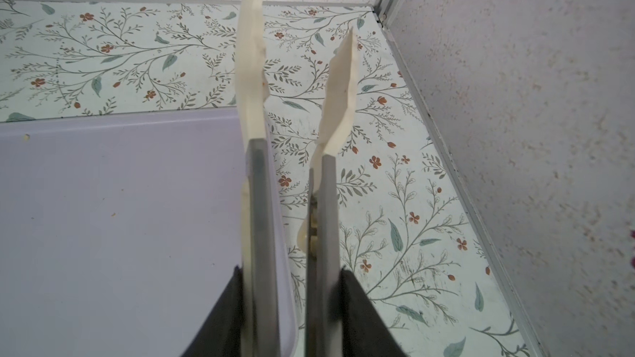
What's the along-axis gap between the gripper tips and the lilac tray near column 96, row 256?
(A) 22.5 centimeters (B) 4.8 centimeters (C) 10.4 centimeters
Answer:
C
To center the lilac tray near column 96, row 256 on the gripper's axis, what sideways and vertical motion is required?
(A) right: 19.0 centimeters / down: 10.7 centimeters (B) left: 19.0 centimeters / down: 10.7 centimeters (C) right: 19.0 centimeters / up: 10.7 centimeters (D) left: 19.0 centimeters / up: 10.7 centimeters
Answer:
B
